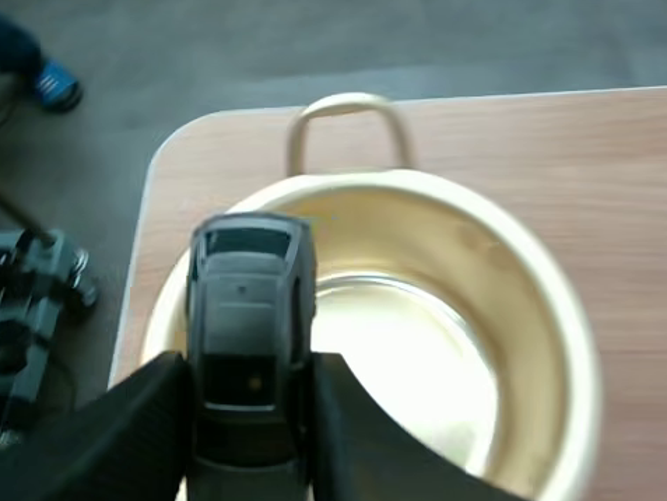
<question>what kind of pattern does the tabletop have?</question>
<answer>wood grain</answer>
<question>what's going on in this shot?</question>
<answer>A gripper holds a dark grey toy car over a gold-coloured pot on a wooden-looking table.</answer>
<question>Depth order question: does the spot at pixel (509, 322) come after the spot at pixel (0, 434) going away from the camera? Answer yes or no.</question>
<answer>no</answer>
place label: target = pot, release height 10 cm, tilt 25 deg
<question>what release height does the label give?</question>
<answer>10 cm</answer>
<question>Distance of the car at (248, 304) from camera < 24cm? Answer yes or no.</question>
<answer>yes</answer>
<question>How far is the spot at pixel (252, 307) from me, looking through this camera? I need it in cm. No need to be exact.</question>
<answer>approx. 11cm</answer>
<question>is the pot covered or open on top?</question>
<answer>open on top</answer>
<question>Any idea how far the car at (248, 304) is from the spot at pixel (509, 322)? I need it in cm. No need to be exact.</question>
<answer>approx. 15cm</answer>
